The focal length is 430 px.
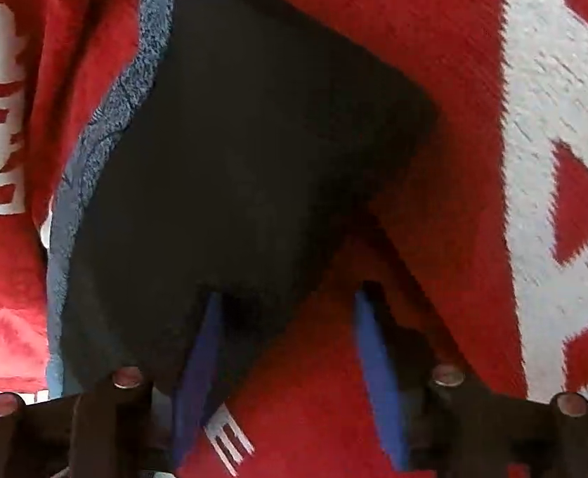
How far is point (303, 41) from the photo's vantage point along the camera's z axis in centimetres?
10.1

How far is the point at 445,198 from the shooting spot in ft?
0.314

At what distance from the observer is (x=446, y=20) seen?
7.8 cm

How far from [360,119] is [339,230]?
33mm

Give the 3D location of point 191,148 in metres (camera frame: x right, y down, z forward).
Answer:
(-0.035, -0.031, 0.143)

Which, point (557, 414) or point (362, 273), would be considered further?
point (362, 273)

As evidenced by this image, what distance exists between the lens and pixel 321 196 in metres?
0.106

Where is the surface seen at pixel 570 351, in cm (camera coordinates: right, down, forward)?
(6.0, 2.6, 7.7)

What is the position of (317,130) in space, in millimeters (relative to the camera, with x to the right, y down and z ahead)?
(6, -26, 101)

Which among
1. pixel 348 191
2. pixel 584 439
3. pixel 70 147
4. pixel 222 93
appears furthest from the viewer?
pixel 70 147

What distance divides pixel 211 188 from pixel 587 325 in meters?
0.116

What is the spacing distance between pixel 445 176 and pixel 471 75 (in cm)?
2.4

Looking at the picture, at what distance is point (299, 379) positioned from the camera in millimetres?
141

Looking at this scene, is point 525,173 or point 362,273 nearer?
point 525,173

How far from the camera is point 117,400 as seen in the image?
2.90 inches

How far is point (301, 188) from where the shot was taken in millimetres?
109

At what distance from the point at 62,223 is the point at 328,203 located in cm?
20.9

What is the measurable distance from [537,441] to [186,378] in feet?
0.233

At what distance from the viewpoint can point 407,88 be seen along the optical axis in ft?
0.290

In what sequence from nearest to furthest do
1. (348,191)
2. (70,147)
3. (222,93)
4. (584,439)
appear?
(584,439) → (348,191) → (222,93) → (70,147)

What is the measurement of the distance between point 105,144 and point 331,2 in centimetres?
13.6

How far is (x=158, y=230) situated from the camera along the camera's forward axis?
16.5 cm

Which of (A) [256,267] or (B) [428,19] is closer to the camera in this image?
(B) [428,19]
